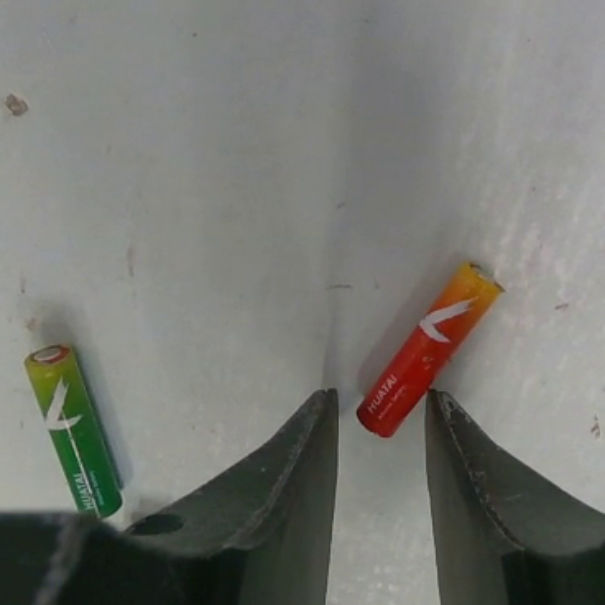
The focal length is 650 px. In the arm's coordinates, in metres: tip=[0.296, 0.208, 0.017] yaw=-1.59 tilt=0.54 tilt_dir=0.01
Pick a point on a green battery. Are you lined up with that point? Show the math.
Green battery: pixel (74, 431)
Going straight down, the gripper lands at: (380, 403)
Offset right in the image ≈ -0.069 m
Offset up in the image ≈ -0.003 m
Image right, in the arm's axes = (cos(yaw), sin(yaw)) = (cos(-1.59), sin(-1.59)) = (-0.019, -1.000)
Image up, in the arm's axes = (-sin(yaw), cos(yaw)) = (1.000, -0.019)
Move = offset right × image right + offset up × image up = -0.069 × (-0.019, -1.000) + (-0.003) × (1.000, -0.019) = (-0.002, 0.069) m
Goal = tip + move = (0.296, 0.208) + (-0.002, 0.069) = (0.294, 0.277) m
Length of the move = √((-0.002)² + 0.069²) = 0.069 m
Lined up (within 0.02 m)? 0.069 ≥ 0.02, so no
